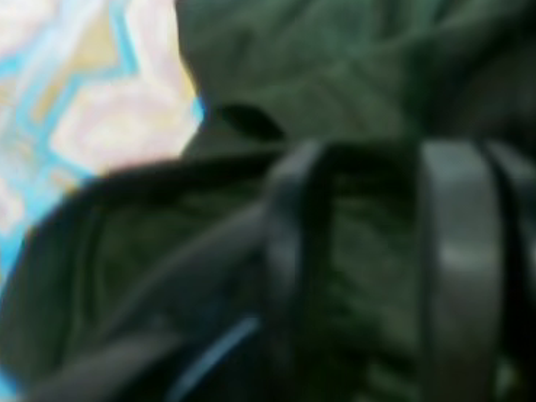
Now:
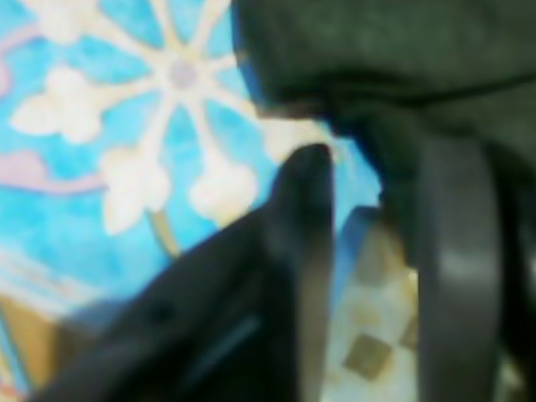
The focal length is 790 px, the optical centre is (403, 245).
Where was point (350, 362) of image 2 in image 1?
out of view
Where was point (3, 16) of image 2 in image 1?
out of view
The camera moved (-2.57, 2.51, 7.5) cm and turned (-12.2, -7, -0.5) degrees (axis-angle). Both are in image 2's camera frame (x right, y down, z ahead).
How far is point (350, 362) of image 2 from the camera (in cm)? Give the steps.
Same point in image 1: out of view, so can't triangulate
Estimated depth ≈ 15.6 cm
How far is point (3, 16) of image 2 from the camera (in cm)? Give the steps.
Same point in image 1: out of view, so can't triangulate
Estimated depth ≈ 13.7 cm
